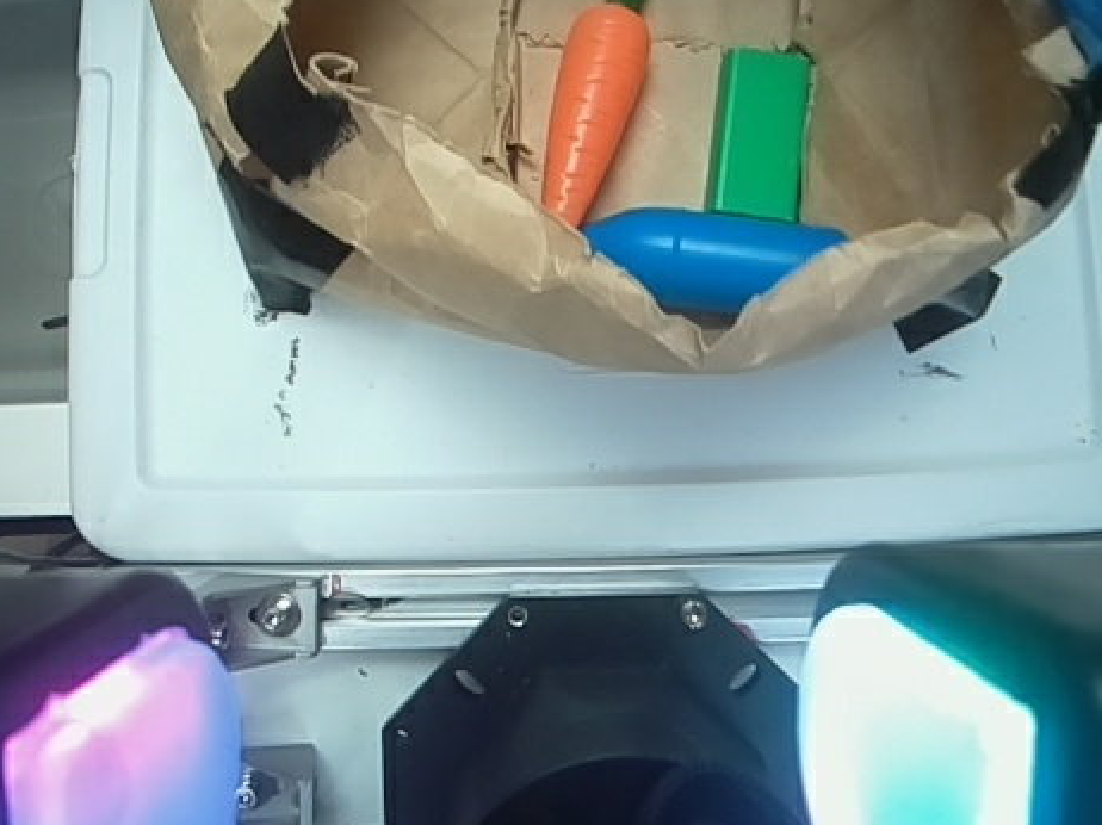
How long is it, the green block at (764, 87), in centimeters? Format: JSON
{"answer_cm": 5.9}
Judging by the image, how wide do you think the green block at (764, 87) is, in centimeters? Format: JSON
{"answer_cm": 3.1}
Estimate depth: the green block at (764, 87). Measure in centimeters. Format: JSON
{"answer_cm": 27.3}
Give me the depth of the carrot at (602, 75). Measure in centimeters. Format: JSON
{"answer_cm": 26.5}
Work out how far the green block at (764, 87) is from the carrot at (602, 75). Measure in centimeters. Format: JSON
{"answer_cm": 5.9}
